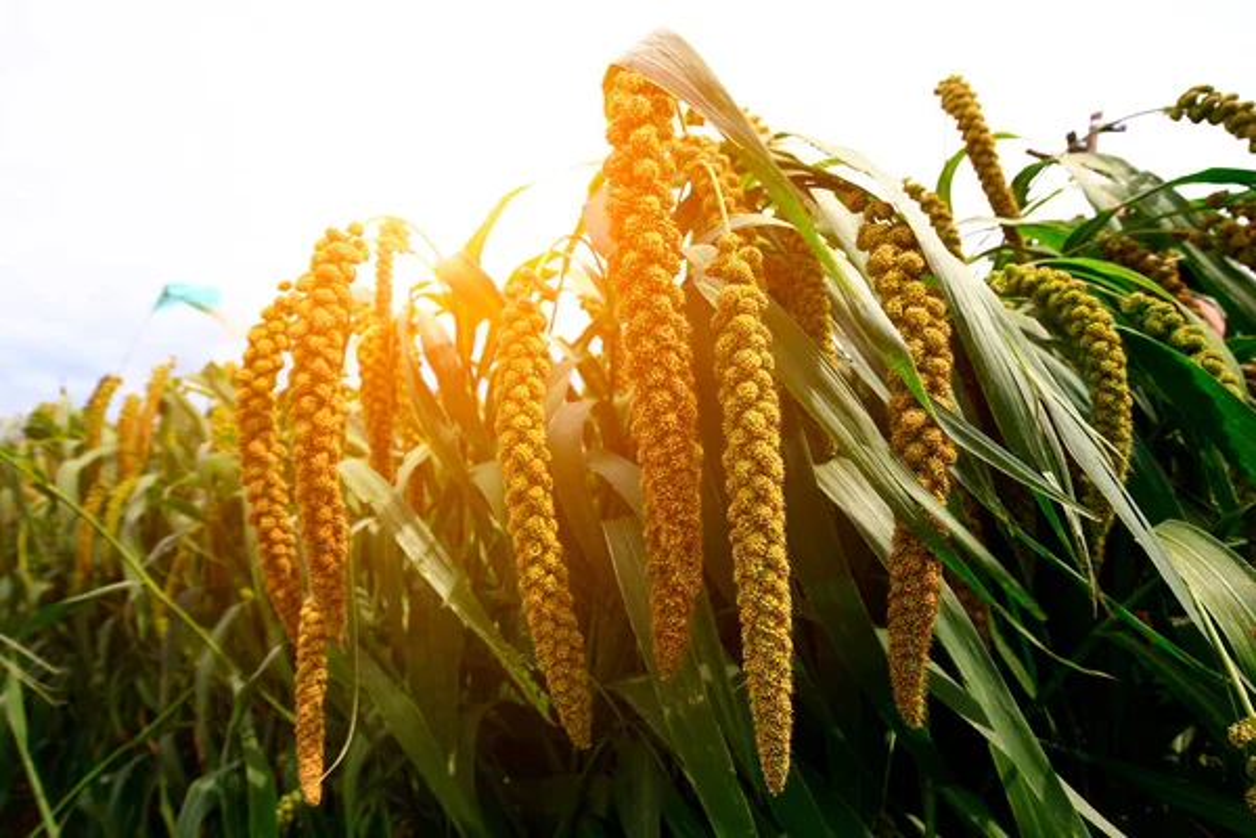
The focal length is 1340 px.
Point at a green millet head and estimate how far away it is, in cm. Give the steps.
Position in the image: (1093, 367)
Opposite edges: (1053, 271), (1102, 560)
Size in pixels = sqrt((1102 - 1053)**2 + (560 - 271)**2) = 293 px
Physical size ~ 14.6 cm
Distance from the camera = focal length * physical size / size in pixels = 1340 * 14.6 / 293 = 66.8 cm
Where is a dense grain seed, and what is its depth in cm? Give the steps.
Position in the image: (654, 353)
Opposite edges: (629, 72), (679, 667)
Size in pixels = sqrt((679 - 629)**2 + (667 - 72)**2) = 597 px
Physical size ~ 24.4 cm
Distance from the camera = focal length * physical size / size in pixels = 1340 * 24.4 / 597 = 54.8 cm
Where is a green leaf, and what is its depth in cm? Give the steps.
Position in the image: (438, 570)
Opposite edges: (350, 459), (547, 717)
Size in pixels = sqrt((547 - 350)**2 + (717 - 459)**2) = 325 px
Physical size ~ 17.2 cm
Distance from the camera = focal length * physical size / size in pixels = 1340 * 17.2 / 325 = 70.9 cm
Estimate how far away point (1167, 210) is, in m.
0.966
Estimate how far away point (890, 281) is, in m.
0.593
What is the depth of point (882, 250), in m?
0.599
